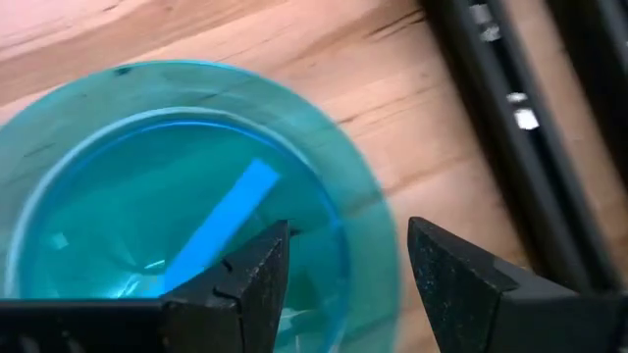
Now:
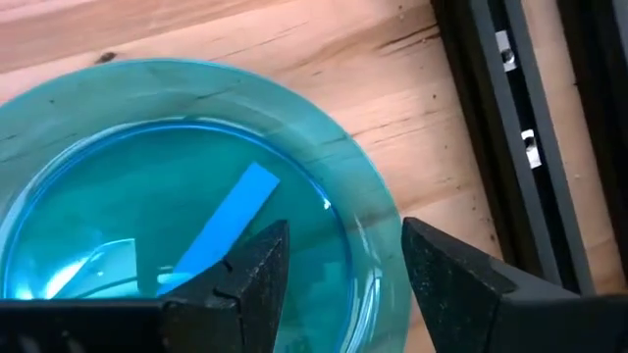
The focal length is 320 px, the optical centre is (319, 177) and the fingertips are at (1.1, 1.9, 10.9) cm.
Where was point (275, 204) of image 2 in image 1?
[273, 197]
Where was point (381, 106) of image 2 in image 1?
[374, 90]
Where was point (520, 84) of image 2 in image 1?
[505, 52]
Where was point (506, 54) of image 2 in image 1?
[486, 25]
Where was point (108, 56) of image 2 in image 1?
[125, 70]
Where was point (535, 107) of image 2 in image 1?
[522, 71]
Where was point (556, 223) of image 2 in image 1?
[560, 188]
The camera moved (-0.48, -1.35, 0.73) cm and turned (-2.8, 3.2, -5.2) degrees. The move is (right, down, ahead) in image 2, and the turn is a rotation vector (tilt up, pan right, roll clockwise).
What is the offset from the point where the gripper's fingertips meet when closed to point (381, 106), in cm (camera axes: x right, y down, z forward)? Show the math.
Match in image 1: (374, 90)
Lens distortion: small
Without the rotation = (374, 90) rotated by (2.8, -3.2, 5.2) degrees = (365, 78)
Shift in y = 78 - 106 = -28 px
Pixels from centre = 78 - 177 = -99 px
Depth = (focal length * move down - pixels from centre * move ahead) / shift = (320 * (-1.35) - (-99) * 0.73) / (-28) = (-432 - (-72.27)) / (-28) = -359.73 / (-28) = 12.8 cm
Right of the camera = (x - centre x) * depth / focal length = (381 - 319) * 12.8 / 320 = 2.5 cm
Down from the camera = (y - centre y) * depth / focal length = (106 - 177) * 12.8 / 320 = -2.8 cm
Offset = (right, down, depth) - fingertips = (2.5, -2.8, 12.8) - (1.1, 1.9, 10.9) = (1.4, -4.7, 1.9) cm
Is that point where the fingertips would close? no
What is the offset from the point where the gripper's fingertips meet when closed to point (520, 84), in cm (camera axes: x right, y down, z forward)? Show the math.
Match in image 1: (505, 52)
Lens distortion: small
Without the rotation = (505, 52) rotated by (2.8, -3.2, 5.2) degrees = (496, 54)
Shift in y = 54 - 84 = -30 px
Pixels from centre = 54 - 177 = -123 px
Depth = (focal length * move down - pixels from centre * move ahead) / shift = (320 * (-1.35) - (-123) * 0.73) / (-30) = (-432 - (-89.79)) / (-30) = -342.21 / (-30) = 11.4 cm
Right of the camera ≈ 7.3 cm
Down from the camera ≈ -3.4 cm
Offset = (right, down, depth) - fingertips = (7.3, -3.4, 11.4) - (1.1, 1.9, 10.9) = (6.2, -5.3, 0.5) cm
Is that point where the fingertips would close? no
